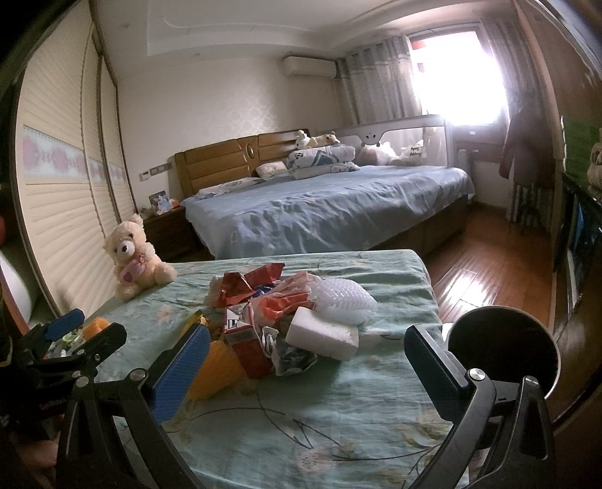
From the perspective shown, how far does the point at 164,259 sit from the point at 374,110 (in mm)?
3003

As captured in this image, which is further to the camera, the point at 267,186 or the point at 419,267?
the point at 267,186

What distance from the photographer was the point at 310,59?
223.7 centimetres

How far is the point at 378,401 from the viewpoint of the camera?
0.611 ft

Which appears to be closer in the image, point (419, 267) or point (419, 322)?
point (419, 322)

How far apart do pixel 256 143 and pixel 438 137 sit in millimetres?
1889

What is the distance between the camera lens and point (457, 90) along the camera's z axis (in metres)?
1.47

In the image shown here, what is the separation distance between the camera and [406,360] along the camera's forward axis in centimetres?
22.3

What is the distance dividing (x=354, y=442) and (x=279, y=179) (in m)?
2.13

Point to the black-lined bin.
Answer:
(502, 348)

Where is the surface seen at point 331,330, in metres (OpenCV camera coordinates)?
(0.029, 0.079, 0.240)

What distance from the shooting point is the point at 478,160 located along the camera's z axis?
1669 millimetres

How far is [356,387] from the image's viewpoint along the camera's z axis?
0.21m

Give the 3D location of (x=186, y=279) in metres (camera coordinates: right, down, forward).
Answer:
(-0.291, 0.054, 0.512)

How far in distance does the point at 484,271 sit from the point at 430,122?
4.011 feet

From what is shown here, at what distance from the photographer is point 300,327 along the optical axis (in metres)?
0.23

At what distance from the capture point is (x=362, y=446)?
0.14 meters

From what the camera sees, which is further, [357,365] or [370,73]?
[370,73]
